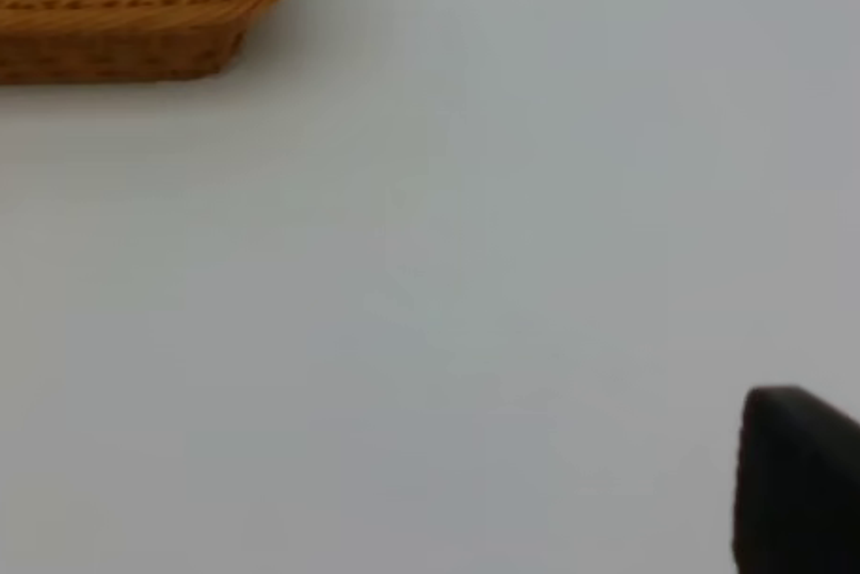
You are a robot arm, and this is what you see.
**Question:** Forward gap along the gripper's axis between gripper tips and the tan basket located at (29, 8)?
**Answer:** 38.3 cm

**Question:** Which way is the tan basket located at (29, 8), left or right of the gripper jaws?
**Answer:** left

